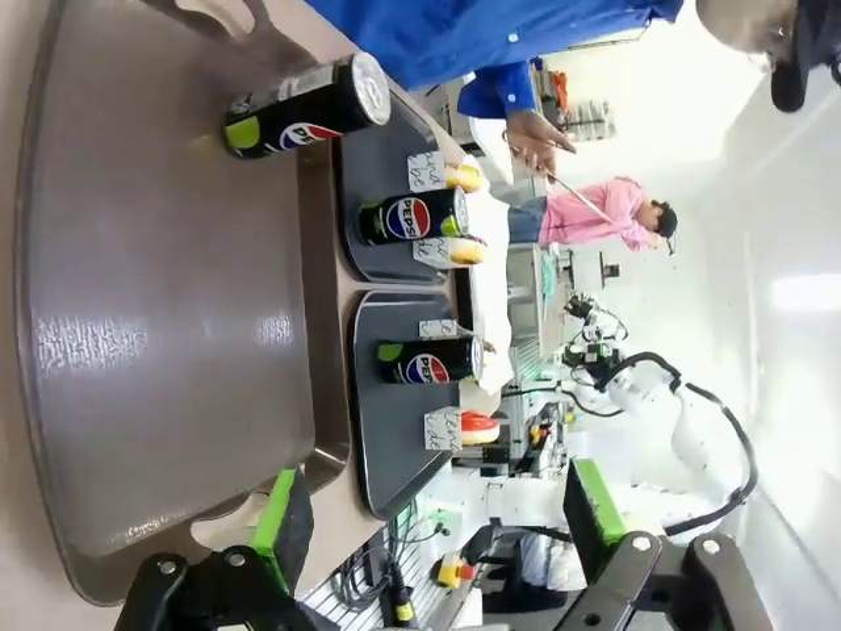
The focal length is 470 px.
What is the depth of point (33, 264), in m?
0.174
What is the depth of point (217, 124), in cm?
29.8
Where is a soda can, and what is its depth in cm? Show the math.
Location: (442, 360)
Opposite edges: (379, 364), (483, 357)
Size in the image = √((483 − 379)² + (364 − 357)²) = 104 px
Actual size ≈ 11.9 cm
Distance from the camera = focal length × actual size ÷ size in the image = 470 × 11.9 ÷ 104 = 53.8 cm
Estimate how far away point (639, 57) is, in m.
3.840
